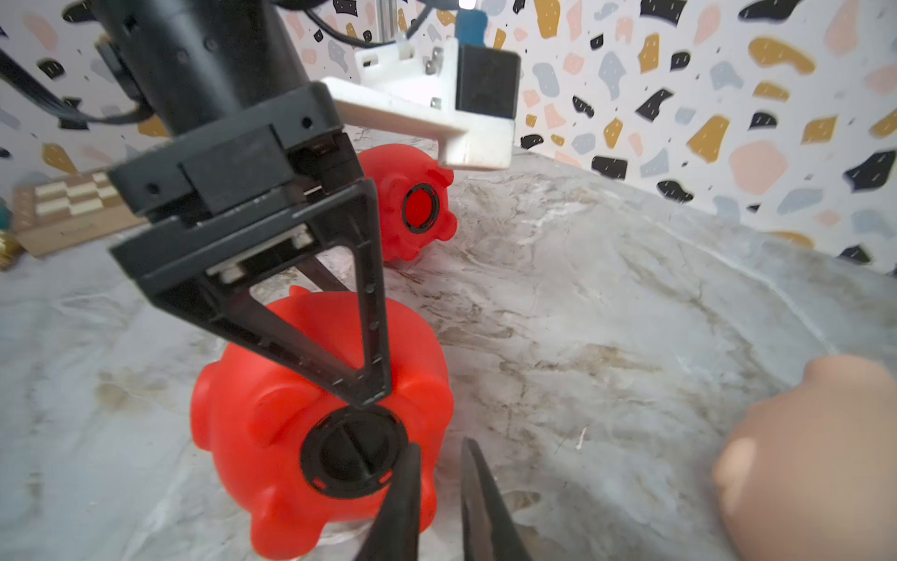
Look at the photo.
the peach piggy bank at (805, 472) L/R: right
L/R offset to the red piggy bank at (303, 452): left: 5 cm
